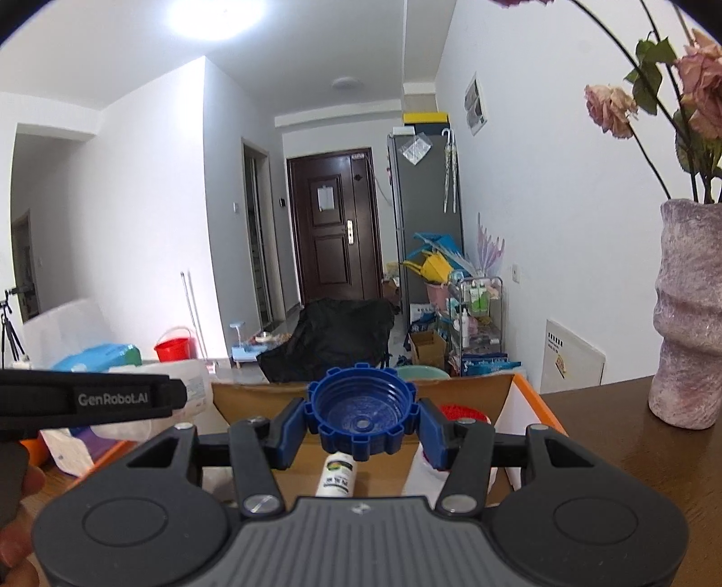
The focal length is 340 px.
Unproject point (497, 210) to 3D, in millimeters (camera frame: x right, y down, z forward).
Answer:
(750, -646, 1700)

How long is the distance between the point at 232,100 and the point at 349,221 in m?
2.240

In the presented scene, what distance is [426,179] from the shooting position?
2549 mm

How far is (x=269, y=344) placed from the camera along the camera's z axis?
278.4cm

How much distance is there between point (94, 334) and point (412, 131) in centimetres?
278.9

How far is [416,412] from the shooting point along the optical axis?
129 millimetres

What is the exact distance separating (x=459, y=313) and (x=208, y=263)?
1870 millimetres

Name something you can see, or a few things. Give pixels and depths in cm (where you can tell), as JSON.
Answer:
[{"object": "mauve vase", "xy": [688, 316]}, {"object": "blue ridged cap", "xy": [361, 413], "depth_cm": 14.0}, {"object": "brown table", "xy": [631, 452], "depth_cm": 22.9}, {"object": "small white bottle", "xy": [337, 474], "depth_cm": 24.0}]

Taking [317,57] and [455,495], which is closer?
[455,495]

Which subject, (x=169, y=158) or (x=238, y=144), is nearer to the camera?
(x=169, y=158)

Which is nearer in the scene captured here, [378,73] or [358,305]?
[358,305]

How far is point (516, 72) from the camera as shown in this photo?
102.3cm

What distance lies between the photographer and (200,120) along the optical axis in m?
2.073

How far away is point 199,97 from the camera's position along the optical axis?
201.5 centimetres

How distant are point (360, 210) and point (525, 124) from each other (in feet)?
10.935

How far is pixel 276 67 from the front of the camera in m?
2.433

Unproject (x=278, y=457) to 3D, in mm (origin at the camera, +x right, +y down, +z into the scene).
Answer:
(-25, 39, 92)

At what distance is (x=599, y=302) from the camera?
813 mm
